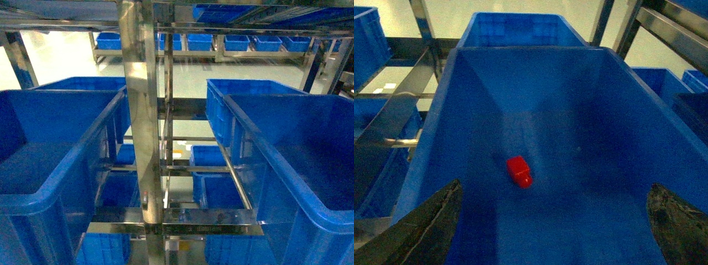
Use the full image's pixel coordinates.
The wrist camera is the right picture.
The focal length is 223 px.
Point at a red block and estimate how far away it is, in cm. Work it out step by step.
Pixel: (519, 170)
Endpoints: (512, 157), (527, 187)
Apparent size = sqrt((527 - 512)**2 + (187 - 157)**2) = 34 px
True size ~ 6.3 cm
Depth = focal length * true size / apparent size = 223 * 6.3 / 34 = 41.3 cm
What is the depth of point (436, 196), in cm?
8.4
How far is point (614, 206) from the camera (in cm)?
39.7
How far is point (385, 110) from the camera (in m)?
0.516
